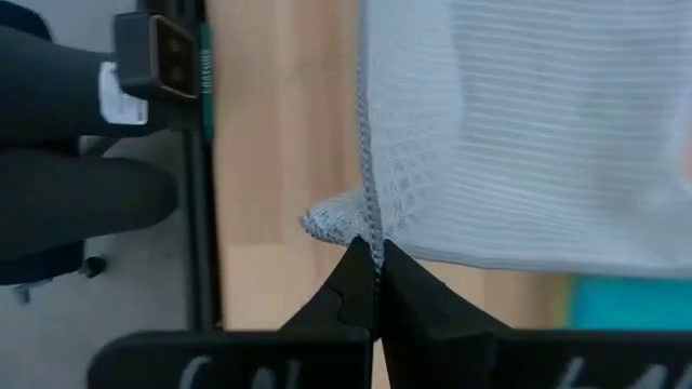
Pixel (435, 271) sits 0.252 m from the camera.
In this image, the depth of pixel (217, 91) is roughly 0.256 m.
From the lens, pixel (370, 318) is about 0.064 m away.
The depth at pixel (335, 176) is 0.253 m.
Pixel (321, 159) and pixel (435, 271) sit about 0.114 m from each other.
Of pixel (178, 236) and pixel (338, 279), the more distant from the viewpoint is pixel (178, 236).
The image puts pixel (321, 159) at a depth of 0.253 m.
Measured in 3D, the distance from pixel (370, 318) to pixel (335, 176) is 0.193 m.
